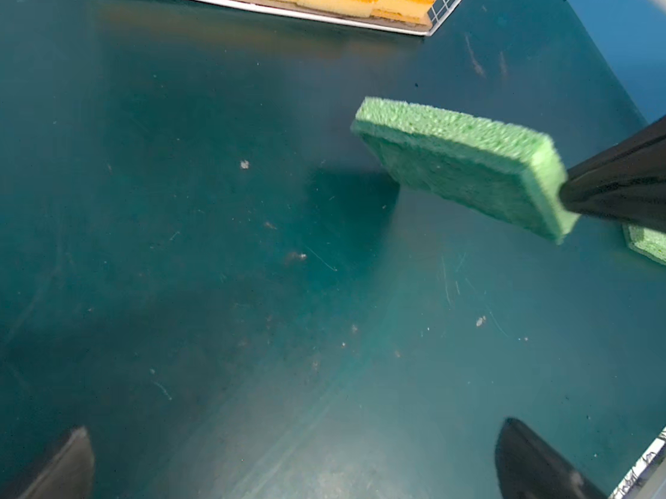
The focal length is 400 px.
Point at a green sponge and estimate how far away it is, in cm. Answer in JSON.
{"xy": [491, 166], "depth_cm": 17.7}
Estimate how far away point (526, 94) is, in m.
0.43
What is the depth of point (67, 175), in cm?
19.8
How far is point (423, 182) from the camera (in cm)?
26.2
